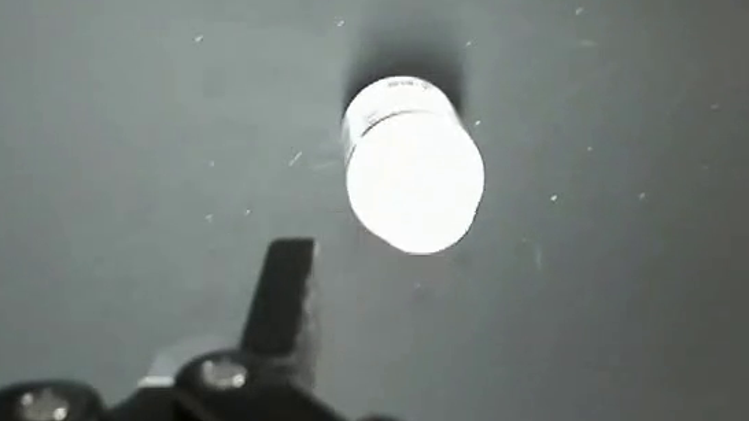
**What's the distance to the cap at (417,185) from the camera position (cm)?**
40.2 cm, roughly.

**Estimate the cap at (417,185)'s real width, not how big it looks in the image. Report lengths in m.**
Close to 0.055 m.

